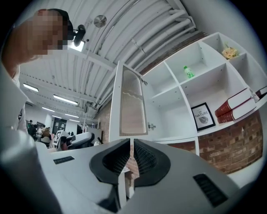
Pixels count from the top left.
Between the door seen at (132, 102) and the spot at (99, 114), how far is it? 3358 mm
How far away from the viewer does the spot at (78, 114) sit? 4227 mm
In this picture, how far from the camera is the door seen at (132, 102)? 408 mm
